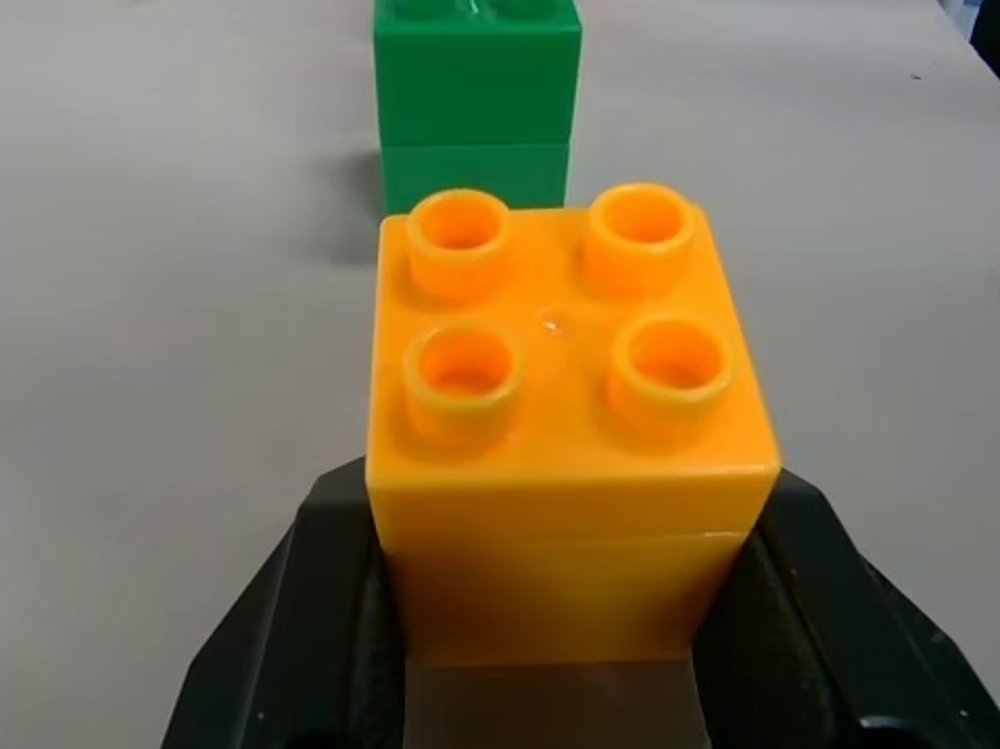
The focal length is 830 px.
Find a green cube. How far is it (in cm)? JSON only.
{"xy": [481, 65], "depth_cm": 12.2}
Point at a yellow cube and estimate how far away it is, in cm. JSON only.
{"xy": [556, 405], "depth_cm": 7.0}
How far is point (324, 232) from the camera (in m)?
0.14
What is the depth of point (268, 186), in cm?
15.2
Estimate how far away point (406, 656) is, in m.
0.09
